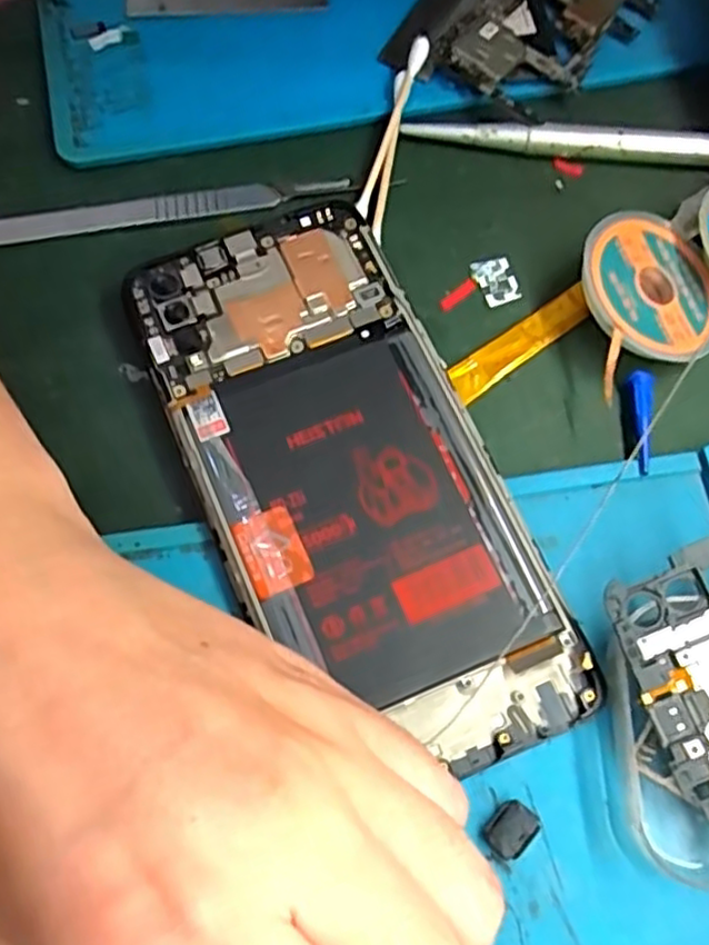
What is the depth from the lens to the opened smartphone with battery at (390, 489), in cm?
18.9
